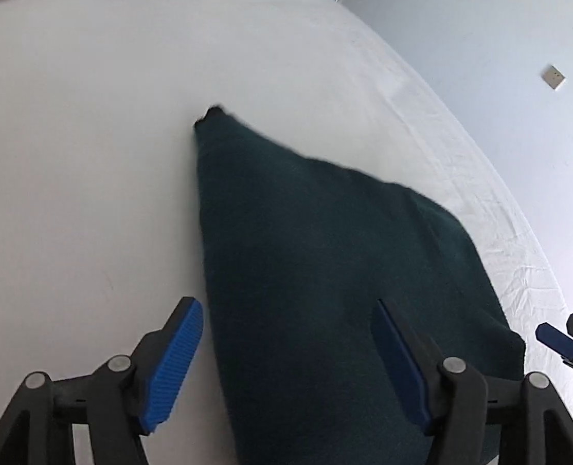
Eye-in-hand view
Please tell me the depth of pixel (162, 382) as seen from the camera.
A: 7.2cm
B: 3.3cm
A
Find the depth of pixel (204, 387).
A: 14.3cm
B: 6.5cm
A
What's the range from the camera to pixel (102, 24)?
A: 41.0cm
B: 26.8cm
B
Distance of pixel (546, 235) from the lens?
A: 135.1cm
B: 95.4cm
B
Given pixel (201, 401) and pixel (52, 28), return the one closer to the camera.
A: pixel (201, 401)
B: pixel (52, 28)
A
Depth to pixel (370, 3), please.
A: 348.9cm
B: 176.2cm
B
